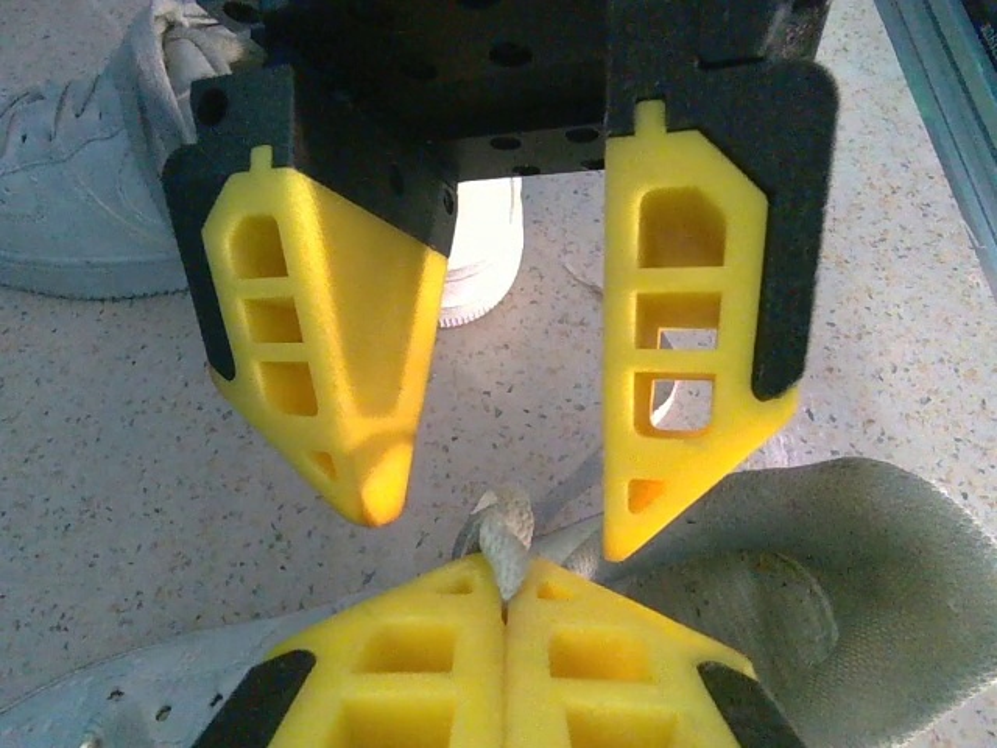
the shoe @ (84, 144) relative to the jaws, all three axes please
In millimeters, please. Head 156 millimeters left, 48 millimeters up and 163 millimeters forward.
